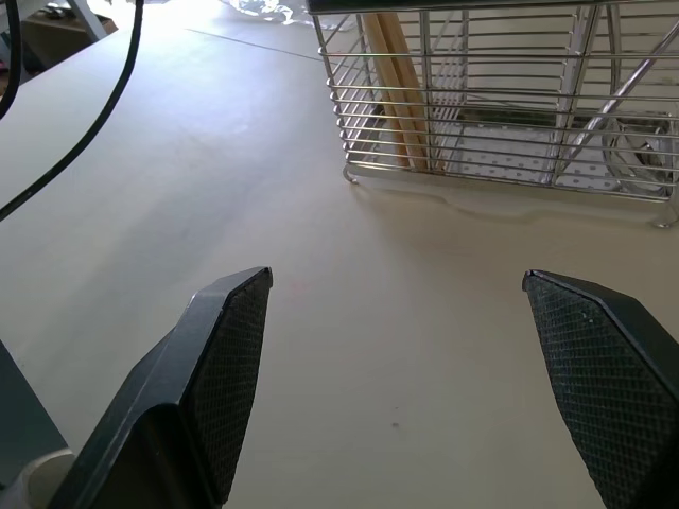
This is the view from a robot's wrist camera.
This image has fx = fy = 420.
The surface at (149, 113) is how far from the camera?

0.473 m

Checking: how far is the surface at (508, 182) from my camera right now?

0.283 m

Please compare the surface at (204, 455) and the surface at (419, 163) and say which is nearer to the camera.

the surface at (204, 455)

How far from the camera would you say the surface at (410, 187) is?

0.317 m

